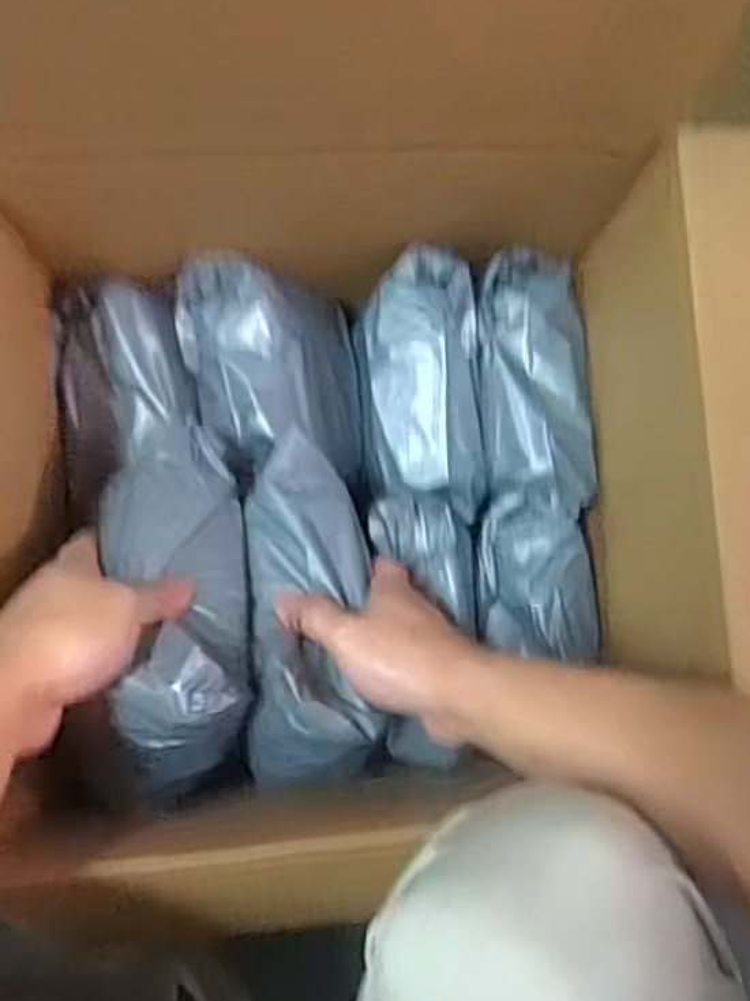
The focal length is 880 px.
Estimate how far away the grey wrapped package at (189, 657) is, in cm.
48.6
